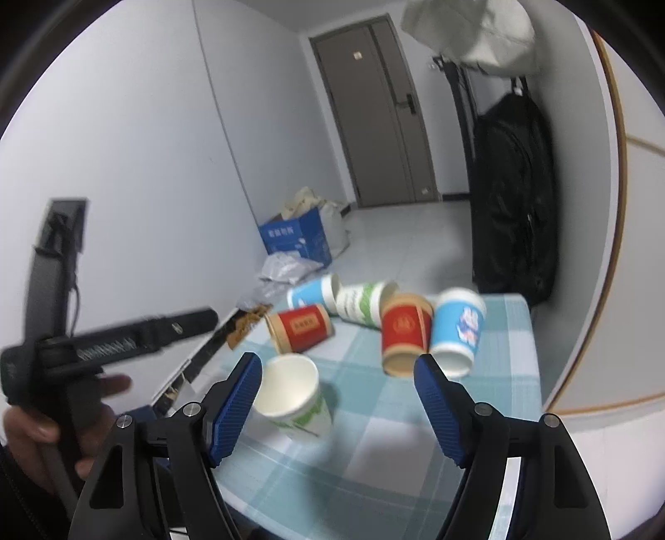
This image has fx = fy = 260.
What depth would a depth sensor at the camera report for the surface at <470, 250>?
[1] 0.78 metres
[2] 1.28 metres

2

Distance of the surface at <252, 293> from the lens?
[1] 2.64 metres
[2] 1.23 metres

2

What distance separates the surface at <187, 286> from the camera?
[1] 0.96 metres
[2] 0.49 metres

1

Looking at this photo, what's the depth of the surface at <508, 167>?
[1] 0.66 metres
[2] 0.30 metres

2

